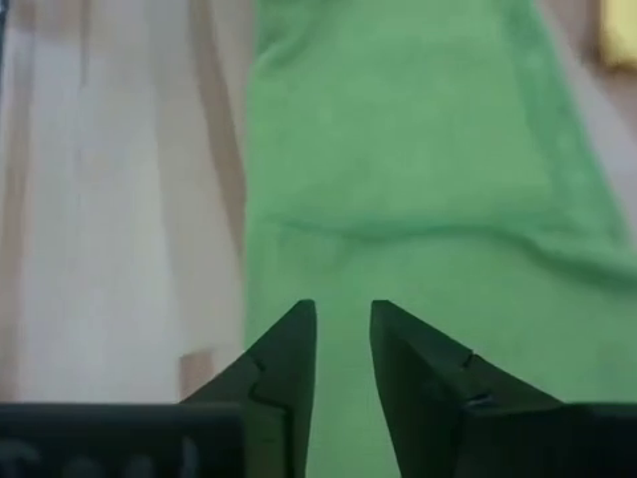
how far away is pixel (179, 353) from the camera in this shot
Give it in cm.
18.0 cm
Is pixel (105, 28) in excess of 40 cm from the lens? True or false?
False
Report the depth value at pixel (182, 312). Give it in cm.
18.7 cm
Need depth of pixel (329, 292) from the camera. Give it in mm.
183 mm
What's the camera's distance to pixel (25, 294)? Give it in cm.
19.9 cm
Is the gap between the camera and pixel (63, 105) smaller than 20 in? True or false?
True
